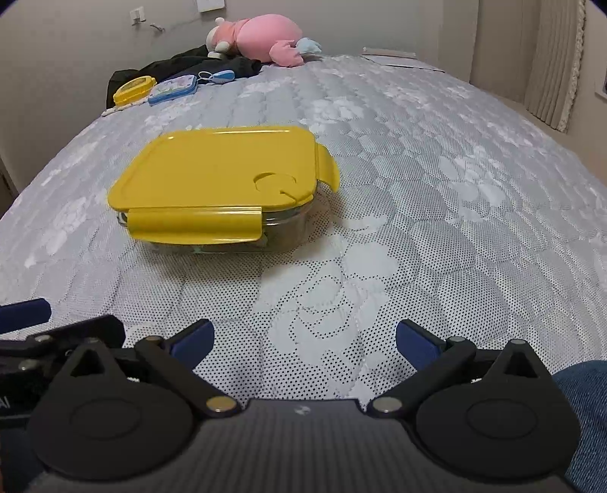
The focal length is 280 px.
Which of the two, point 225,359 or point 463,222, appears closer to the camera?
point 225,359

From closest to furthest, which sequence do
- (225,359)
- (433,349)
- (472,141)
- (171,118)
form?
(433,349), (225,359), (472,141), (171,118)

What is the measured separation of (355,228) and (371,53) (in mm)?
1225

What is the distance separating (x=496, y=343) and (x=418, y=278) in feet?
0.28

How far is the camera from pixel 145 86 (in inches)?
27.21

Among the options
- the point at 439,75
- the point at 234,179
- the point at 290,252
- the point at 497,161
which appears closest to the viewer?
the point at 234,179

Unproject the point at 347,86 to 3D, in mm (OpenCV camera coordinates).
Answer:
(112, -443, 635)

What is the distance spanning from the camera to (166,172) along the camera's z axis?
233 mm

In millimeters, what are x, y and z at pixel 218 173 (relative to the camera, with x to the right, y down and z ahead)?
(-75, -73, 232)

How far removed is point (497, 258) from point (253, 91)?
648mm

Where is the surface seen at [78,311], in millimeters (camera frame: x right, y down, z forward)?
(-218, 53, 205)

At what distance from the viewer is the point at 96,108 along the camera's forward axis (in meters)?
1.11

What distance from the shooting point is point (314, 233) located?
0.26 metres

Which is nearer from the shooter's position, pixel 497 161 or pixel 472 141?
pixel 497 161

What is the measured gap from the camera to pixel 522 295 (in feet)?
0.65

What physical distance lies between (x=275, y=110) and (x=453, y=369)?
1.818 ft

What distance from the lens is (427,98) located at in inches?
22.42

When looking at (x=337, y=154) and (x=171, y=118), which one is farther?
(x=171, y=118)

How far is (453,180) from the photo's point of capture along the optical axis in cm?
32.0

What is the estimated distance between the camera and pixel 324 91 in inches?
23.21

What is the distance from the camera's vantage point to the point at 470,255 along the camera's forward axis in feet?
0.77

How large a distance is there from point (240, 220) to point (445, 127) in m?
0.46

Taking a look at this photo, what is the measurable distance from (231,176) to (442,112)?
20.37 inches
